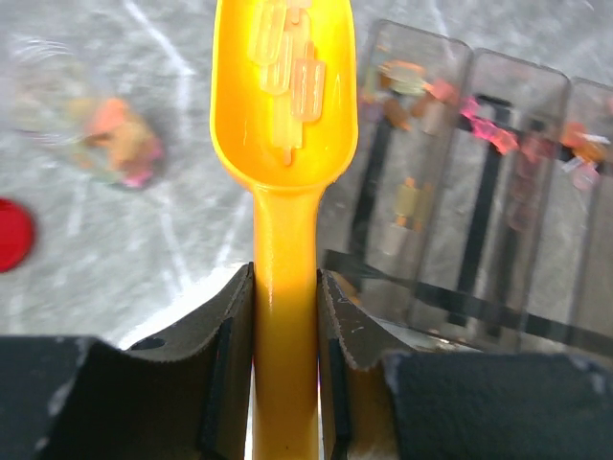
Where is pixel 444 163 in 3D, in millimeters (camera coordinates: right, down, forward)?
(127, -63, 340)

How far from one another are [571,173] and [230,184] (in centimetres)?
31.2

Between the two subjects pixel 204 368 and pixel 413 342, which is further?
pixel 413 342

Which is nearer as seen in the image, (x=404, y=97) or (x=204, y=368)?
(x=204, y=368)

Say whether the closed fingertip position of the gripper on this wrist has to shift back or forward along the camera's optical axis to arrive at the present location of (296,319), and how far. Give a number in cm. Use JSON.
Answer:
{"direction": "back", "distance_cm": 2.1}

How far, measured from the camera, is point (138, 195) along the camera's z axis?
0.325 m

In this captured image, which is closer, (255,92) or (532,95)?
(255,92)

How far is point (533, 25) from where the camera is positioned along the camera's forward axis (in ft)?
1.204

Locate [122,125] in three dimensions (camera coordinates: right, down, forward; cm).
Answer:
(-13.4, -7.9, 27.3)

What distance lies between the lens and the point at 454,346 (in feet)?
1.033

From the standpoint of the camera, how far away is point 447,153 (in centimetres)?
34.1

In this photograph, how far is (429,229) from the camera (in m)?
0.330

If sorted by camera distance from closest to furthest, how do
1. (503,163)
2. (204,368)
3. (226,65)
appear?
1. (204,368)
2. (226,65)
3. (503,163)

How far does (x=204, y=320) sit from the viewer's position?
0.092 metres

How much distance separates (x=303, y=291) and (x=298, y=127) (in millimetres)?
70

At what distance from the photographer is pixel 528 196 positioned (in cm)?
33.7

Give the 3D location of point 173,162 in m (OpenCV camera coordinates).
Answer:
(-0.116, -0.062, 0.331)

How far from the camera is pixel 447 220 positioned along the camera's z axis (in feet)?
1.088

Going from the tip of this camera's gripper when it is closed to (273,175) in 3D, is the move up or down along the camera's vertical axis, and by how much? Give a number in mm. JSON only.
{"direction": "up", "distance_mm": 40}

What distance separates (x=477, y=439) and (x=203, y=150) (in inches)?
13.13

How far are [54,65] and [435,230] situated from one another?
308mm

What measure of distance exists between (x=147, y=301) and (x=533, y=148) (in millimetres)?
370

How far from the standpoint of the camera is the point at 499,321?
0.319 metres

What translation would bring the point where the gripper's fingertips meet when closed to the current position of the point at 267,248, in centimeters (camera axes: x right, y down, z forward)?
(-0.7, -1.2, -2.0)

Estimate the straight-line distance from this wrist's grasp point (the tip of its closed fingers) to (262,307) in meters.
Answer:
0.023

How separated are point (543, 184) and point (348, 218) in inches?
7.23

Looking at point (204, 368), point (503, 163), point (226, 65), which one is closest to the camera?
point (204, 368)
